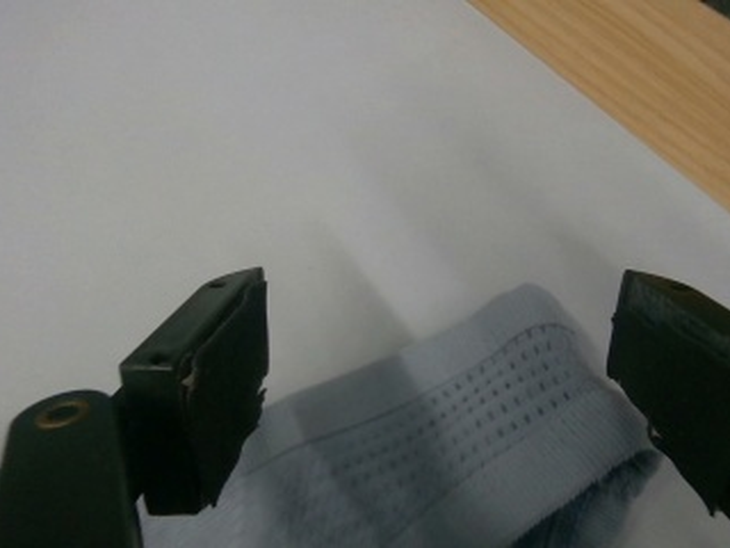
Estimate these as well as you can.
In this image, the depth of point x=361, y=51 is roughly 20 cm.
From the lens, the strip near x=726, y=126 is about 19 cm away.
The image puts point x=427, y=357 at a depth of 10 cm.
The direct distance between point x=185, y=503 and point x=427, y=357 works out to 5 cm.
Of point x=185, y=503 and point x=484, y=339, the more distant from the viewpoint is point x=484, y=339.
